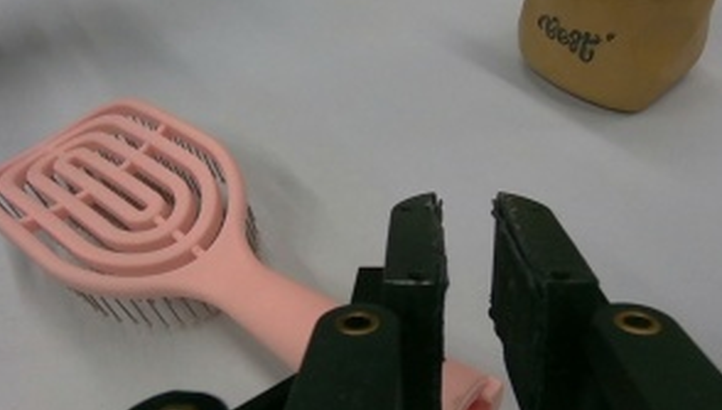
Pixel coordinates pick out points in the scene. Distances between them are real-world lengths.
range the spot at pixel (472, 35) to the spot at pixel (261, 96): 4.7 in.
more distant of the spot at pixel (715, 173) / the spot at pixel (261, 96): The spot at pixel (261, 96).
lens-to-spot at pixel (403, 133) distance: 9.7 in.
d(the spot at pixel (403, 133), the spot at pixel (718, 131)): 5.4 in.
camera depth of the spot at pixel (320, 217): 8.7 in.
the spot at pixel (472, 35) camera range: 11.5 in.
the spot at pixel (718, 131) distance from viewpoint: 8.4 in.
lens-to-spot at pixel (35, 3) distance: 15.9 in.
